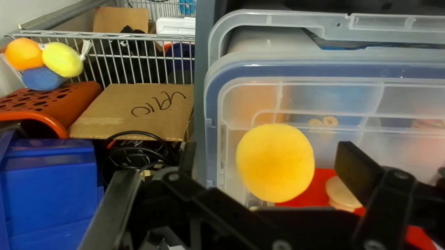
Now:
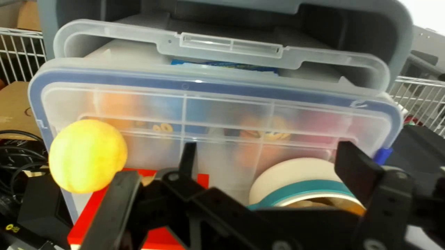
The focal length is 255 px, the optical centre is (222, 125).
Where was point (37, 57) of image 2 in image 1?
[132, 59]
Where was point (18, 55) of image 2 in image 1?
[115, 58]
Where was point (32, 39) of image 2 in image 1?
[128, 41]
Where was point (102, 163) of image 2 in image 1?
[302, 163]
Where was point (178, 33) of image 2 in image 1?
[348, 14]
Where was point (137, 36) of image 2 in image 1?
[302, 22]
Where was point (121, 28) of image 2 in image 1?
[284, 15]
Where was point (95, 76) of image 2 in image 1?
[283, 68]
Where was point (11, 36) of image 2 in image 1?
[109, 40]
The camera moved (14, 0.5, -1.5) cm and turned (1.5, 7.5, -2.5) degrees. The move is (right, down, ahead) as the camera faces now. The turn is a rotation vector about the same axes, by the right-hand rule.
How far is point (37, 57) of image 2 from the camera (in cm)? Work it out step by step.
In image 1: (132, 59)
Lens distortion: small
With the camera's turn undone = (132, 59) rotated by (-1.5, -7.5, 2.5) degrees = (96, 58)
Shift in x = 96 - 37 = 59 px
Pixels from centre = 96 - 222 = -126 px
Depth = (focal length * move right - pixels from centre * move ahead) / shift = (255 * 14 - (-126) * (-1.5)) / 59 = (3570 - 189) / 59 = 3381 / 59 = 57.3 cm
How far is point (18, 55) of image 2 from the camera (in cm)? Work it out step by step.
In image 1: (115, 58)
Lens distortion: small
With the camera's turn undone = (115, 58) rotated by (-1.5, -7.5, 2.5) degrees = (77, 55)
Shift in x = 77 - 18 = 59 px
Pixels from centre = 77 - 222 = -145 px
Depth = (focal length * move right - pixels from centre * move ahead) / shift = (255 * 14 - (-145) * (-1.5)) / 59 = (3570 - 217.5) / 59 = 3352.5 / 59 = 56.8 cm
